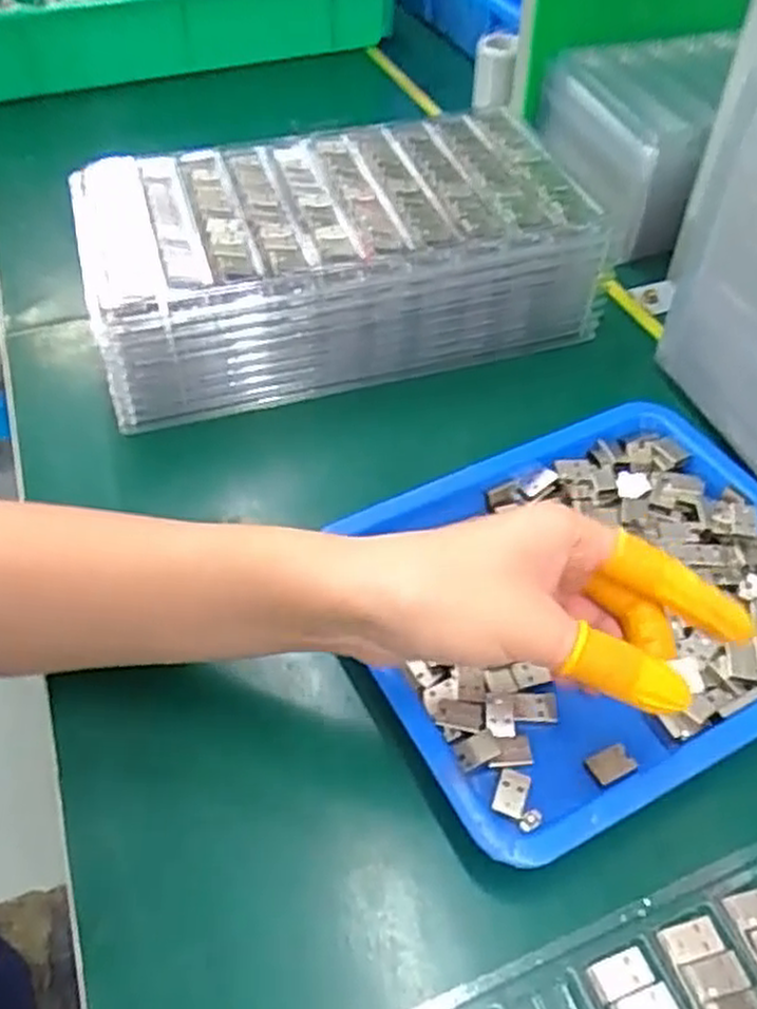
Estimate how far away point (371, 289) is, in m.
0.472
